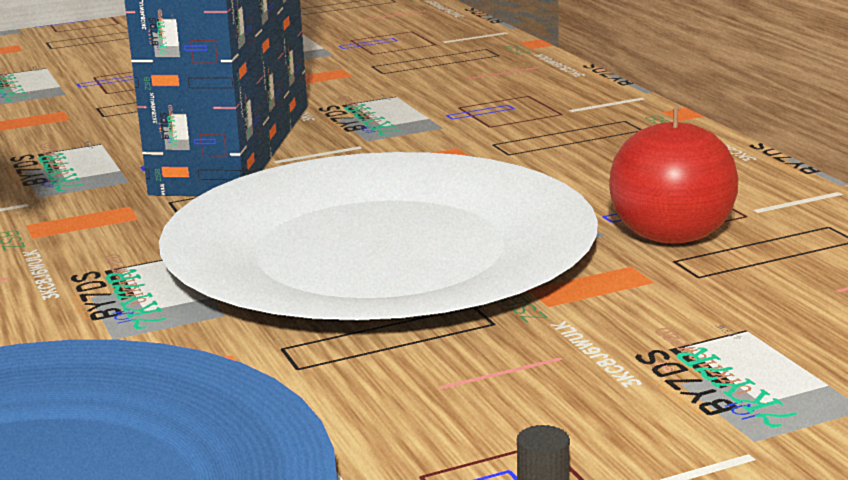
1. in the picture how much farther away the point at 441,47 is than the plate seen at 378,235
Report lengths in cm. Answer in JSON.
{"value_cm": 35.8}
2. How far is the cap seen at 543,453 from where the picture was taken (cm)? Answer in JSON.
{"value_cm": 51.0}
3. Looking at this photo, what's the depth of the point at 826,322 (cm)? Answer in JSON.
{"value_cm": 63.7}
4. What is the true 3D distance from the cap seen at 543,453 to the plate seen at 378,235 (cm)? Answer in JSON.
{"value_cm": 25.2}
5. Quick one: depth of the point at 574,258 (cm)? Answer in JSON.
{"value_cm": 67.4}
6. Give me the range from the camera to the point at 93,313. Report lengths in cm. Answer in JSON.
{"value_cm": 67.4}
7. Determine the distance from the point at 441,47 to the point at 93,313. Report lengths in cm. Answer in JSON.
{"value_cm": 49.3}
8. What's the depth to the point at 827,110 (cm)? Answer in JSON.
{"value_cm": 106.6}
